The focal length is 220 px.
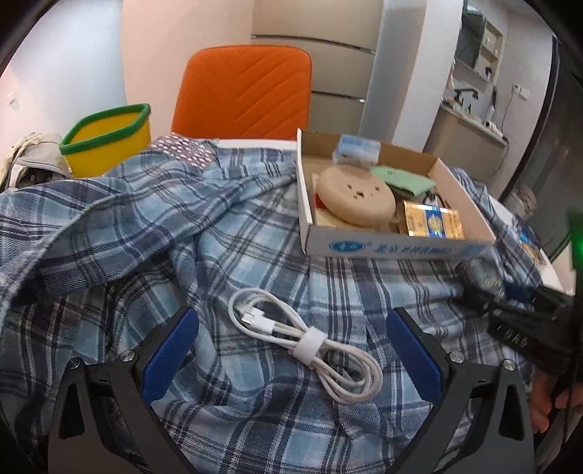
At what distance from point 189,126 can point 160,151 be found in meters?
0.351

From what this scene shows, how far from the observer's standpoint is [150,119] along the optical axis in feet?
3.842

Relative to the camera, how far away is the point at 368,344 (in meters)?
0.144

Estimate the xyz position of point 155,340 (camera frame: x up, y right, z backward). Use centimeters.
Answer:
(-3.9, -5.4, -7.2)

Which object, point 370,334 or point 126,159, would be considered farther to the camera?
point 126,159

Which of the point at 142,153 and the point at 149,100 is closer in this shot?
the point at 142,153

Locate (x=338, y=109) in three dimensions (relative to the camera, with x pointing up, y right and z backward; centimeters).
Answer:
(59.4, 21.3, -85.2)

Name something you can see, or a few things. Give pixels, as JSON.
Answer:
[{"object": "white cable", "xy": [302, 343]}]

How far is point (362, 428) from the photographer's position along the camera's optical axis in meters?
0.098

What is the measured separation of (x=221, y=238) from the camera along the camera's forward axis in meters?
0.201

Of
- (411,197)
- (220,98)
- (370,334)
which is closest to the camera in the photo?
(370,334)

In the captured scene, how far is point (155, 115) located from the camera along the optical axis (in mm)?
1160

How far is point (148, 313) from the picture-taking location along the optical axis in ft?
0.431

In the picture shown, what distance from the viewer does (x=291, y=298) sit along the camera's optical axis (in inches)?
6.60

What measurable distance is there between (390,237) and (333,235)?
0.166 feet

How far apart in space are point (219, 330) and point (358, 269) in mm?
126

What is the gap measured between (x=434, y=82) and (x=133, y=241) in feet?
4.425

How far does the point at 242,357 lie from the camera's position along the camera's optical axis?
0.135 meters
